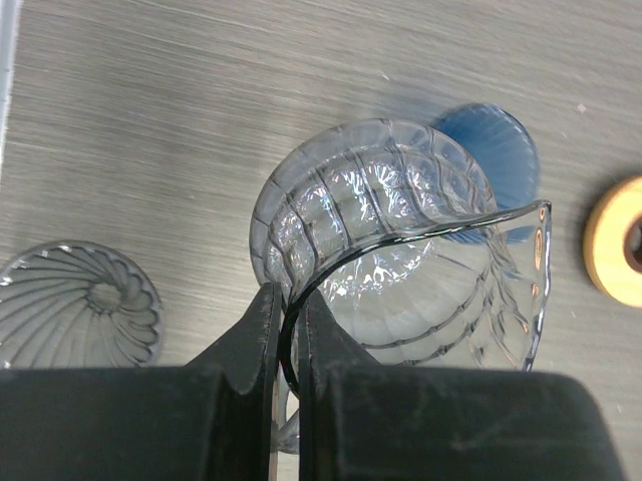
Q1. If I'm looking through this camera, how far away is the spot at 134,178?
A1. Seen from the camera, the spot at 134,178 lies at a depth of 33.2 centimeters.

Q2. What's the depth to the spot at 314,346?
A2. The depth at the spot at 314,346 is 8.9 centimeters.

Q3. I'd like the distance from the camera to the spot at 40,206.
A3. In this image, the depth of the spot at 40,206 is roughly 32.0 centimeters.

